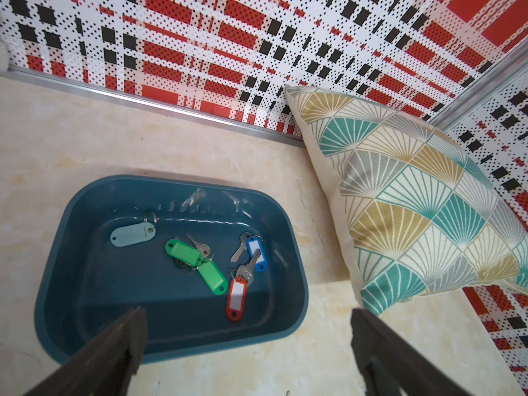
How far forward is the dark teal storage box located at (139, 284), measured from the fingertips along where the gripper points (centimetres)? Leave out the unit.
11.7

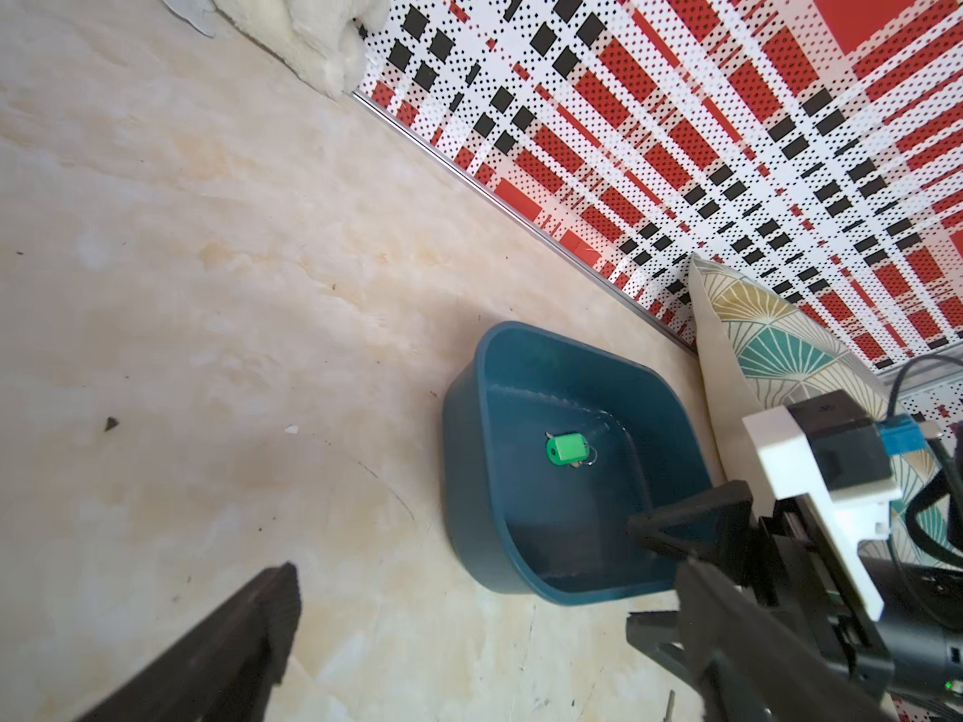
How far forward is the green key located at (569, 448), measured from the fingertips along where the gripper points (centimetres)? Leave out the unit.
21.4

